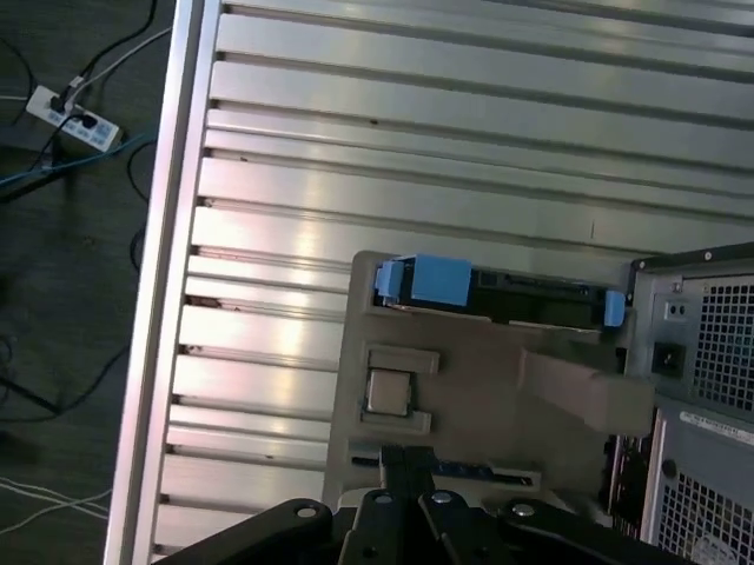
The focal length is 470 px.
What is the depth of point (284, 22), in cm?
38.0
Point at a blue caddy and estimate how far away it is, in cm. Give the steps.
Pixel: (424, 281)
Edges: (375, 276), (624, 311)
Size in pixels = sqrt((624 - 375)**2 + (311 - 276)**2) = 251 px
Real size ~ 11.6 cm
Depth = focal length * real size / size in pixels = 470 * 11.6 / 251 = 21.7 cm
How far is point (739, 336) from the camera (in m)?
0.279
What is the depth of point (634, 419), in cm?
23.1
